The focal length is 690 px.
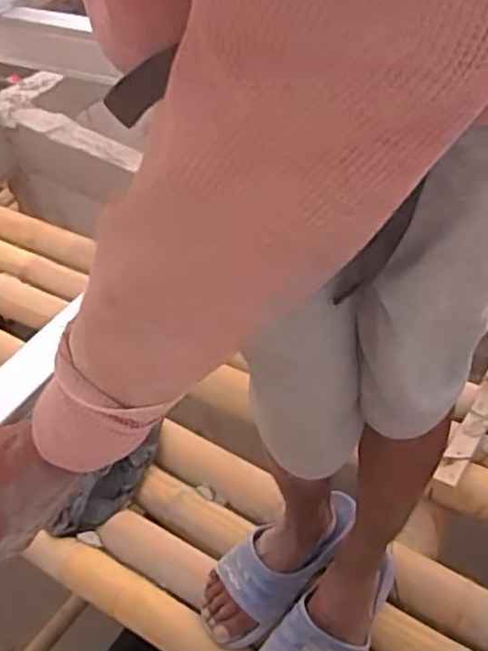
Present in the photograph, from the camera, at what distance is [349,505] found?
0.962 meters

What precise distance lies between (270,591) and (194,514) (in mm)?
199

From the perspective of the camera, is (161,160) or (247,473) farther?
(247,473)

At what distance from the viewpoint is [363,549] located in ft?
2.652

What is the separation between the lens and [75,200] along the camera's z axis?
1.909m

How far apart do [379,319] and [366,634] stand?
526 millimetres

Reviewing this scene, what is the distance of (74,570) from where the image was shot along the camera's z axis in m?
0.974

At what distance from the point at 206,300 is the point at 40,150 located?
1.715 metres

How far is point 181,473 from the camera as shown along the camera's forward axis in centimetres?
107.5

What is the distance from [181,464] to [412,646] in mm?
438

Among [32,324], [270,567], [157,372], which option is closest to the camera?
[157,372]

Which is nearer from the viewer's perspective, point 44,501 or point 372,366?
point 44,501

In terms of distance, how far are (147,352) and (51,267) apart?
1176mm

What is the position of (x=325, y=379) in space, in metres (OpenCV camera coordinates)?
(0.064, 0.043, 0.534)

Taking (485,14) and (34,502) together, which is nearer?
(485,14)

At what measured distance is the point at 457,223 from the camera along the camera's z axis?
16.56 inches

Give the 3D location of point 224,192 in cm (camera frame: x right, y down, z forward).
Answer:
(-0.6, -4.6, 24.9)

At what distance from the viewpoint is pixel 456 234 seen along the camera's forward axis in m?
0.423

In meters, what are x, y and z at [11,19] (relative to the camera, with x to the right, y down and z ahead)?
(-0.339, -0.446, 1.089)

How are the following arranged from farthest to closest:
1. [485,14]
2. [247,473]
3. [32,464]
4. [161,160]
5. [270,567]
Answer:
[247,473], [270,567], [32,464], [161,160], [485,14]

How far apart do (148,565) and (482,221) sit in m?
0.757

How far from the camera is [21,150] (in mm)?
1878

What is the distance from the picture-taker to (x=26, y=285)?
55.17 inches
